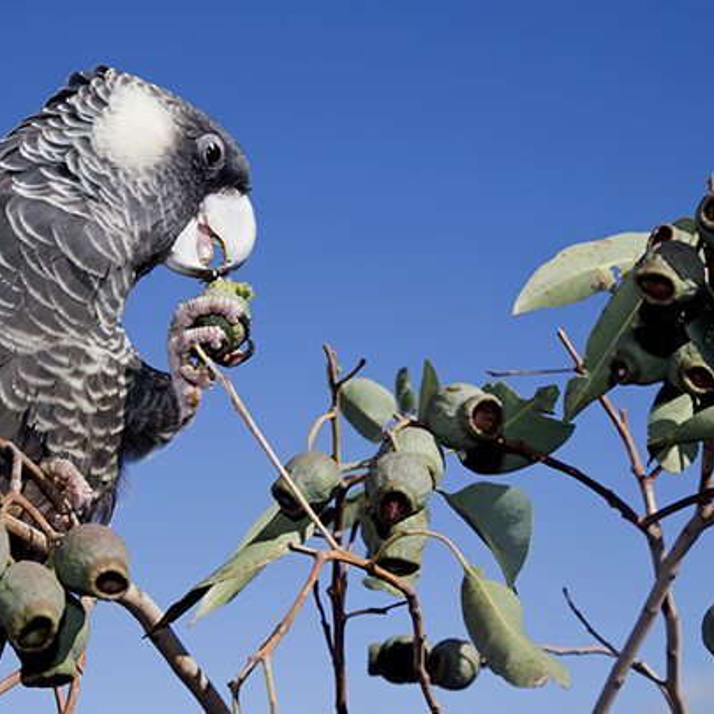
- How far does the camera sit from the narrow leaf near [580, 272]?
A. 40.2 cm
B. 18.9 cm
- A.
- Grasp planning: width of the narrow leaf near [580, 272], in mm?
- 20 mm
